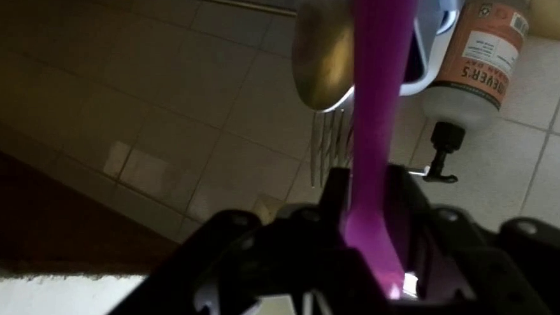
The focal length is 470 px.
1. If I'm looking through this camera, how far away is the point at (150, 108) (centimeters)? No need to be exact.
58 centimeters.
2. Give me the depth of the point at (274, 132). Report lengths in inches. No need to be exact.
20 inches.
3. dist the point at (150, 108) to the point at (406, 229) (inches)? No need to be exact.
19 inches.
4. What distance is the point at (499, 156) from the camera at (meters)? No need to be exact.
0.44 meters.
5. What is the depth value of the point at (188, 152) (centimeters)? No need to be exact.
55 centimeters.
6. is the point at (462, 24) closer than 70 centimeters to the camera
Yes.
